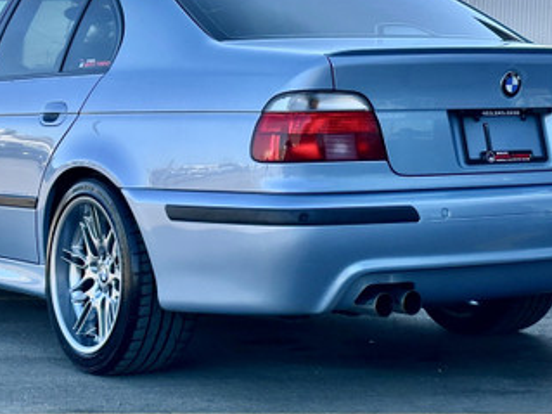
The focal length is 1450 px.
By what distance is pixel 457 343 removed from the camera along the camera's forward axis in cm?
571

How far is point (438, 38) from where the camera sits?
490 centimetres

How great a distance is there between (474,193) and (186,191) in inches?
34.9

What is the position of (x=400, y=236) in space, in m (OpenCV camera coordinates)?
(0.37, 0.09, 4.29)

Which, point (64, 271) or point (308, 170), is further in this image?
point (64, 271)

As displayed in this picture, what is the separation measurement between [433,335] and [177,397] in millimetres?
1604

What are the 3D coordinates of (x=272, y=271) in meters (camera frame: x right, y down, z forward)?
(-0.01, 0.19, 4.27)

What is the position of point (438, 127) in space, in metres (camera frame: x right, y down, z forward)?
(0.50, -0.24, 4.43)

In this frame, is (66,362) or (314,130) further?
(66,362)

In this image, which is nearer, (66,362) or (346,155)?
(346,155)

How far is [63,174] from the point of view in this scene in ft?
16.5

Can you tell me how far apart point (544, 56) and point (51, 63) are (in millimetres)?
1846

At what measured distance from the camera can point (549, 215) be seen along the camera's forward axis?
4.56 metres

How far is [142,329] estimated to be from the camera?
472cm

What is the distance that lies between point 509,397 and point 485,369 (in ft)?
1.53

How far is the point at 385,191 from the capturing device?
4.32 m

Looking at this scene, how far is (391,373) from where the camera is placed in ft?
16.7

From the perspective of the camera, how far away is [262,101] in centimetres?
428

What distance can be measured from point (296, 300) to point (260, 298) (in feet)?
0.37

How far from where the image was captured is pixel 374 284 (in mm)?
4325

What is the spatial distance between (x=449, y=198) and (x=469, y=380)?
870 mm
